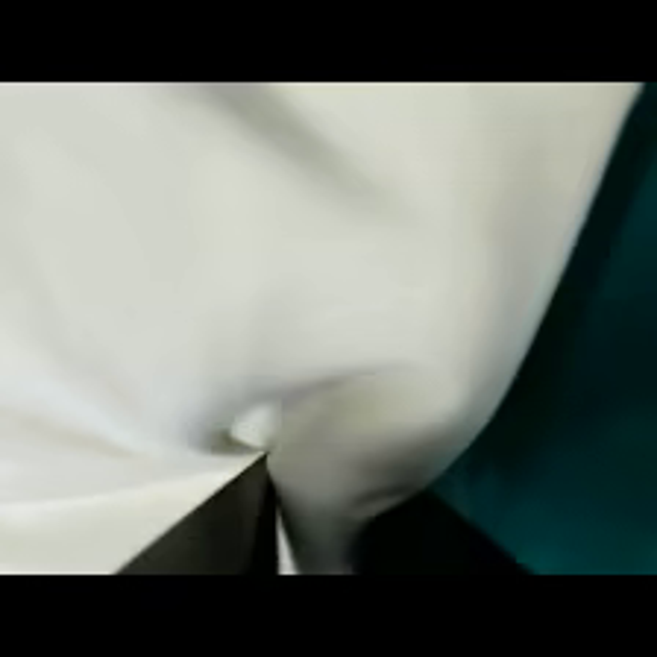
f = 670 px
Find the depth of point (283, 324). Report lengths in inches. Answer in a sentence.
The depth of point (283, 324) is 5.4 inches.

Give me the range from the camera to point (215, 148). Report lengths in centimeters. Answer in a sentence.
The estimated depth of point (215, 148) from the camera is 12.6 centimeters.

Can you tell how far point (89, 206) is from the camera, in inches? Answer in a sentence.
The estimated depth of point (89, 206) from the camera is 5.6 inches.

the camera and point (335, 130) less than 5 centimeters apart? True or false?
False.

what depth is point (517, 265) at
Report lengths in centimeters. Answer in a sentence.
Point (517, 265) lies at roughly 11.2 centimeters from the camera.

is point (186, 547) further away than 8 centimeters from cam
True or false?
True.

